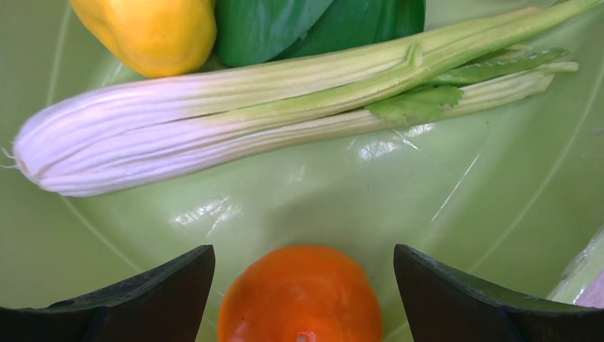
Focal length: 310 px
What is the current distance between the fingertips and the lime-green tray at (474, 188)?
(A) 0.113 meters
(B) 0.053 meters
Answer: (A) 0.113 meters
